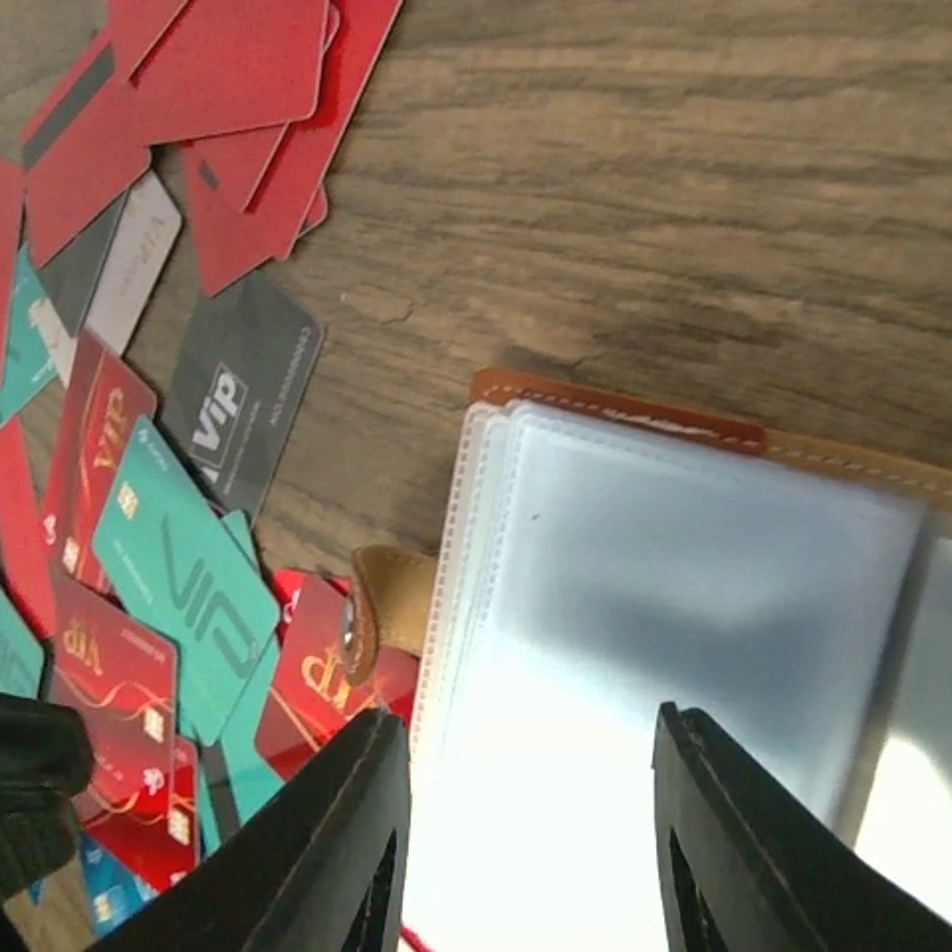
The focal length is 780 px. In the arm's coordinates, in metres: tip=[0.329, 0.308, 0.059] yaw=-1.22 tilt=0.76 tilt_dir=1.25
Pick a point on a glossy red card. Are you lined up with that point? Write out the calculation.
Glossy red card: at (16, 554)
Going straight down, the gripper lands at: (619, 714)
Offset right in the picture ≈ -0.278 m
Offset up in the picture ≈ 0.005 m
Picture right, in the arm's axes = (cos(yaw), sin(yaw)) = (cos(-1.22), sin(-1.22)) = (0.344, -0.939)
Picture up, in the arm's axes = (-sin(yaw), cos(yaw)) = (0.939, 0.344)
Move = offset right * picture right + offset up * picture up = -0.278 * (0.344, -0.939) + 0.005 * (0.939, 0.344) = (-0.091, 0.263) m
Target = tip + move = (0.329, 0.308) + (-0.091, 0.263) = (0.238, 0.571) m
Distance to move = sqrt((-0.091)^2 + 0.263^2) = 0.278 m
Lined up (within 0.02 m)? 0.278 >= 0.02, so no
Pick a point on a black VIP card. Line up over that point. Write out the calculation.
Black VIP card: at (250, 348)
Going straight down, the gripper lands at: (619, 714)
Offset right in the picture ≈ -0.121 m
Offset up in the picture ≈ 0.069 m
Picture right, in the arm's axes = (cos(yaw), sin(yaw)) = (cos(-1.22), sin(-1.22)) = (0.344, -0.939)
Picture up, in the arm's axes = (-sin(yaw), cos(yaw)) = (0.939, 0.344)
Move = offset right * picture right + offset up * picture up = -0.121 * (0.344, -0.939) + 0.069 * (0.939, 0.344) = (0.023, 0.137) m
Target = tip + move = (0.329, 0.308) + (0.023, 0.137) = (0.352, 0.445) m
Distance to move = sqrt(0.023^2 + 0.137^2) = 0.139 m
Lined up before the move (within 0.02 m)? 0.139 >= 0.02, so no
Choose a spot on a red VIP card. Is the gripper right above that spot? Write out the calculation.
Red VIP card: at (82, 157)
Going straight down, the gripper lands at: (619, 714)
Offset right in the picture ≈ -0.211 m
Offset up in the picture ≈ 0.140 m
Picture right, in the arm's axes = (cos(yaw), sin(yaw)) = (cos(-1.22), sin(-1.22)) = (0.344, -0.939)
Picture up, in the arm's axes = (-sin(yaw), cos(yaw)) = (0.939, 0.344)
Move = offset right * picture right + offset up * picture up = -0.211 * (0.344, -0.939) + 0.140 * (0.939, 0.344) = (0.059, 0.246) m
Target = tip + move = (0.329, 0.308) + (0.059, 0.246) = (0.388, 0.554) m
Distance to move = sqrt(0.059^2 + 0.246^2) = 0.253 m
Lined up (within 0.02 m)? 0.253 >= 0.02, so no
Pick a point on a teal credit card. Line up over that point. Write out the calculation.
Teal credit card: at (179, 574)
Going straight down, the gripper lands at: (619, 714)
Offset right in the picture ≈ -0.155 m
Offset up in the picture ≈ 0.007 m
Picture right, in the arm's axes = (cos(yaw), sin(yaw)) = (cos(-1.22), sin(-1.22)) = (0.344, -0.939)
Picture up, in the arm's axes = (-sin(yaw), cos(yaw)) = (0.939, 0.344)
Move = offset right * picture right + offset up * picture up = -0.155 * (0.344, -0.939) + 0.007 * (0.939, 0.344) = (-0.047, 0.148) m
Target = tip + move = (0.329, 0.308) + (-0.047, 0.148) = (0.282, 0.456) m
Distance to move = sqrt((-0.047)^2 + 0.148^2) = 0.155 m
Lined up before the move (within 0.02 m)? 0.155 >= 0.02, so no
